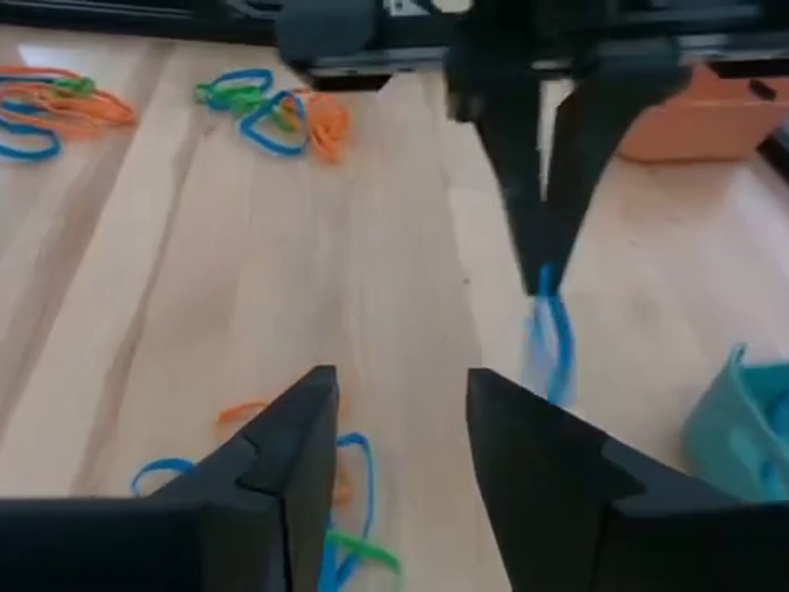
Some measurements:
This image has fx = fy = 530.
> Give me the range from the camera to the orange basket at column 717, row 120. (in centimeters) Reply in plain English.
41.6 cm or so.
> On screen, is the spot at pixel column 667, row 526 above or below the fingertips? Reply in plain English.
The spot at pixel column 667, row 526 appears below the fingertips in the image.
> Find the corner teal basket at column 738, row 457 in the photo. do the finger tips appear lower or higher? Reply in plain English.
The finger tips are higher in the photo.
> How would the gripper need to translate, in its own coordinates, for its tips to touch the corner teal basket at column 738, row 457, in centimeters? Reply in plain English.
Should be 15.8 cm to the right, 9.1 cm down and 9.5 cm forward.
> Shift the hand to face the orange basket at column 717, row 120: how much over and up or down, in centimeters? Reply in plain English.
27.6 cm to the right and 4.1 cm up to line up with the orange basket at column 717, row 120.
